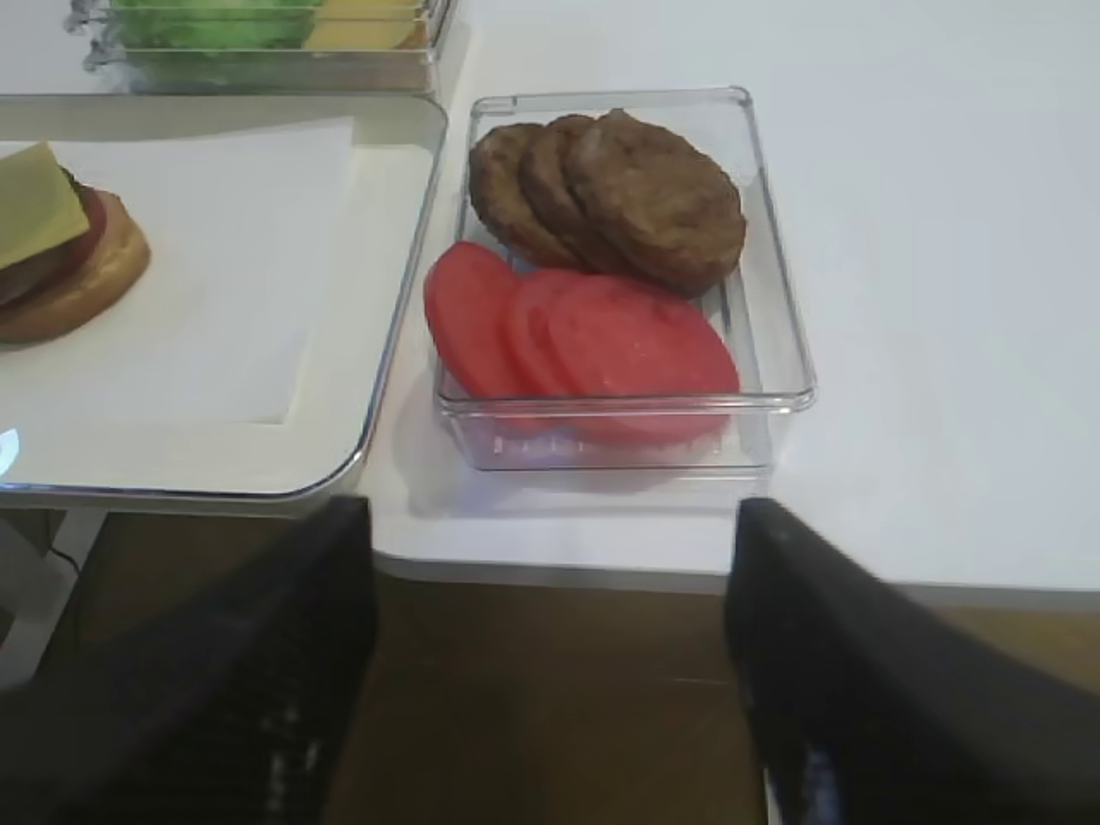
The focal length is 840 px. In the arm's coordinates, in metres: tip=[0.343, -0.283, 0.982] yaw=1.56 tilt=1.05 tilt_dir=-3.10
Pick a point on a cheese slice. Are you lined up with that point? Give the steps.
Cheese slice: pixel (33, 205)
Where the gripper would land if it went straight down: (595, 816)
Gap right in the picture ~ -0.242 m
Gap up in the picture ~ 0.242 m
Picture right, in the arm's axes = (cos(yaw), sin(yaw)) = (cos(1.56), sin(1.56)) = (0.011, 1.000)
Picture up, in the arm's axes = (-sin(yaw), cos(yaw)) = (-1.000, 0.011)
Move = gap right * picture right + gap up * picture up = -0.242 * (0.011, 1.000) + 0.242 * (-1.000, 0.011) = (-0.245, -0.239) m
Target = tip + move = (0.343, -0.283) + (-0.245, -0.239) = (0.098, -0.522) m
Distance to move = sqrt((-0.245)**2 + (-0.239)**2) = 0.342 m
Lined up (within 0.02 m)? 0.342 >= 0.02, so no
